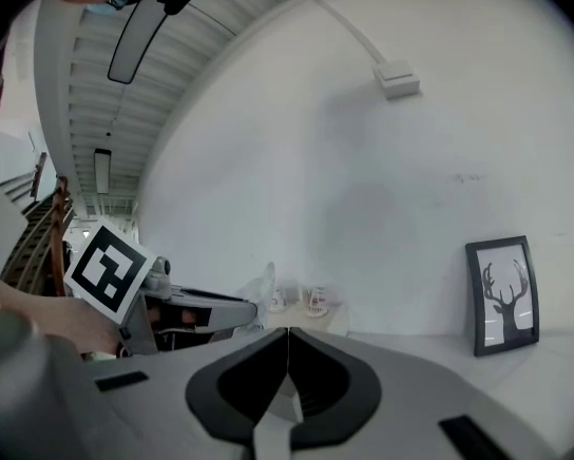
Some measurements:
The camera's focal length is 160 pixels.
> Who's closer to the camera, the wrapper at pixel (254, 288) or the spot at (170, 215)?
wrapper at pixel (254, 288)
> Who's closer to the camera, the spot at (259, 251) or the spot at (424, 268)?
spot at (424, 268)
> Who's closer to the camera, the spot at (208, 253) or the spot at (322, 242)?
spot at (322, 242)
